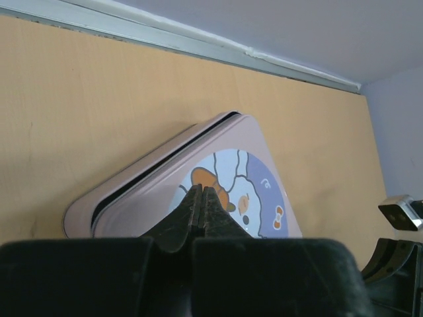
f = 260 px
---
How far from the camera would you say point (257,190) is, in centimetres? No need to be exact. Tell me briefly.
It's 24 cm away.
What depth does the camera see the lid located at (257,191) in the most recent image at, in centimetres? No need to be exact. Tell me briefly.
Somewhere near 24 cm.
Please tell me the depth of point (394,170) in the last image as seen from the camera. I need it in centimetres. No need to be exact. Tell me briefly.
Maybe 75 cm.
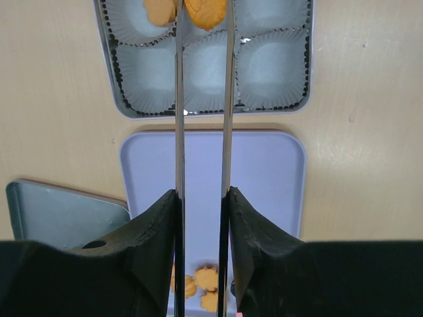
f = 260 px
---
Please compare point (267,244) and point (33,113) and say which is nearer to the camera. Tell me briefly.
Closer: point (267,244)
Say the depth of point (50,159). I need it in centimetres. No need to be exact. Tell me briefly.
Roughly 34 cm from the viewpoint.
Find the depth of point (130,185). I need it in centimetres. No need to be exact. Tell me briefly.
34 cm, roughly.
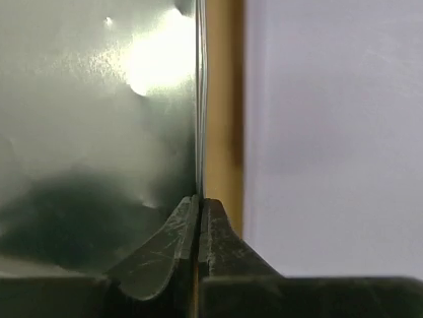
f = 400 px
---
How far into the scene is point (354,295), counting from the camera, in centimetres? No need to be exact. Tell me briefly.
Looks like 3 cm.
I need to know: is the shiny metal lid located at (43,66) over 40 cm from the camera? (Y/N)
N
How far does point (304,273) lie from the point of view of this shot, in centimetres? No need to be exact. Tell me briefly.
22 cm, roughly.
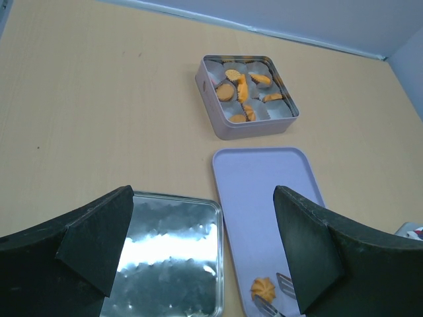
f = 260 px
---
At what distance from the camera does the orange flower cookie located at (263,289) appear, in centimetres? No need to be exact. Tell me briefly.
Maybe 41 cm.
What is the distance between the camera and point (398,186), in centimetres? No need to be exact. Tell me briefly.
It's roughly 62 cm from the lens.
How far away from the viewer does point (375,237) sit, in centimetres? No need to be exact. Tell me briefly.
Around 7 cm.
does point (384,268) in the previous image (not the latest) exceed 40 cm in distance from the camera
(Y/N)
N
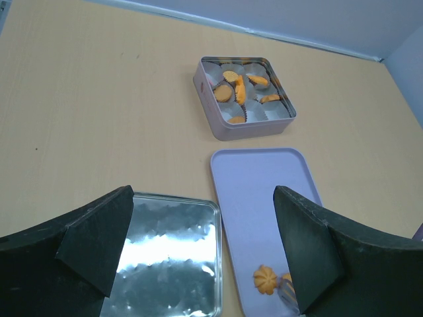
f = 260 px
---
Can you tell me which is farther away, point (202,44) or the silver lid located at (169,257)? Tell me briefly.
Point (202,44) is further.
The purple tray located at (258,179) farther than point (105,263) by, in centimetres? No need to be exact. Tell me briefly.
Around 40 cm deeper.
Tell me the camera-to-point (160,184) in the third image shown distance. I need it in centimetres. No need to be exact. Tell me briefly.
Estimated at 19 cm.
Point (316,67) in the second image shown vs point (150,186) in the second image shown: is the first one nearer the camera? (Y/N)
Y
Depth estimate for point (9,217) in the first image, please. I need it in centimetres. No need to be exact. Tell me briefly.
That's 17 cm.
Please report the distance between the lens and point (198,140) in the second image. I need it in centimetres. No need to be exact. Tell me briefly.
Estimated at 31 cm.
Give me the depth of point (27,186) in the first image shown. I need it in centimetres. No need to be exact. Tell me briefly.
Roughly 18 cm.
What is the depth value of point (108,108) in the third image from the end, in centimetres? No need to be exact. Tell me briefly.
Approximately 18 cm.
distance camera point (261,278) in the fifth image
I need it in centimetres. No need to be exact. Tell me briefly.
42 cm or so.
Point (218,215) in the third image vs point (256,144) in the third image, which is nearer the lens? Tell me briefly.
That would be point (218,215) in the third image.
